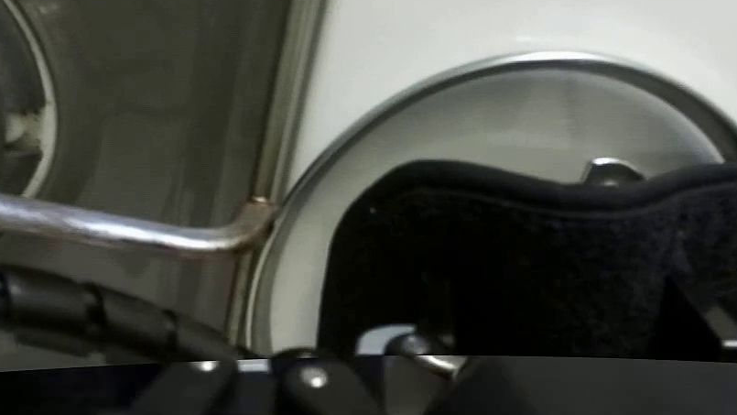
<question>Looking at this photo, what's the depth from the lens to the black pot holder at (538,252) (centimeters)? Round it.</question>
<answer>14 cm</answer>
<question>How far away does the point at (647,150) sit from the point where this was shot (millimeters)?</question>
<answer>194 mm</answer>
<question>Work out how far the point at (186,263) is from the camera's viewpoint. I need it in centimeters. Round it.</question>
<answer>21 cm</answer>
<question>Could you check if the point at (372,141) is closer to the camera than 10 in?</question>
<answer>yes</answer>
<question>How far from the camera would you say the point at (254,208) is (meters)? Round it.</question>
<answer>0.18 m</answer>
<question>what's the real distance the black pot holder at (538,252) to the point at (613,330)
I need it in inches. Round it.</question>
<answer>1 in</answer>
